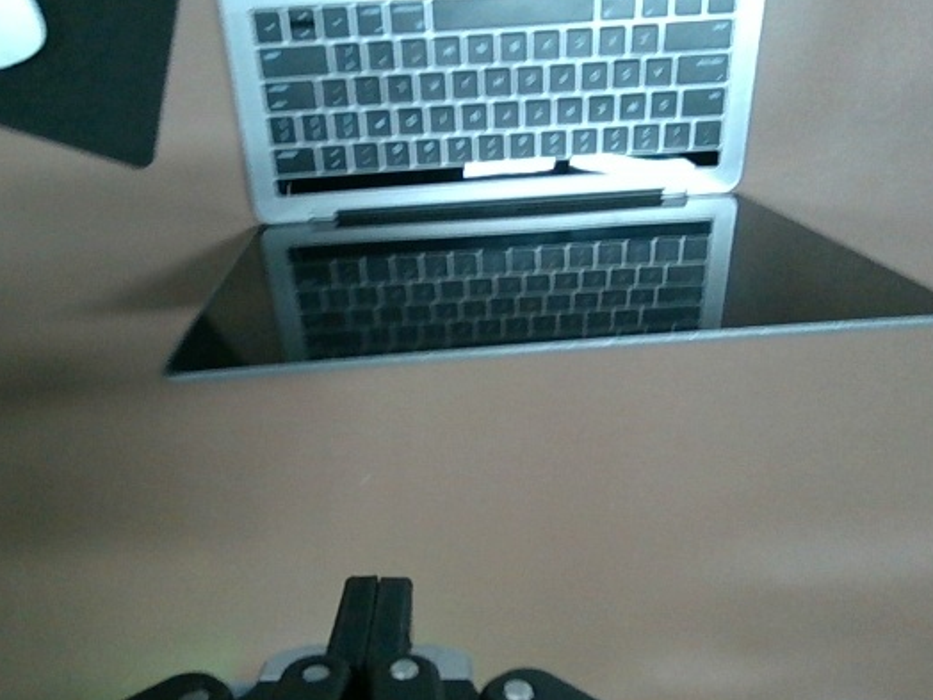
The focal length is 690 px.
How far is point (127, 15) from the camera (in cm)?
38.2
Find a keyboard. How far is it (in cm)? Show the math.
Position in the image: (406, 86)
Opposite edges: (265, 94), (729, 67)
Apparent size = √((729 - 265)² + (94 - 67)²) = 465 px
Physical size ≈ 27.0 cm
Depth = focal length × physical size / apparent size = 690 × 27.0 / 465 = 40.1 cm
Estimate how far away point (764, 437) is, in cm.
52.0
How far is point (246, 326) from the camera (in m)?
0.293
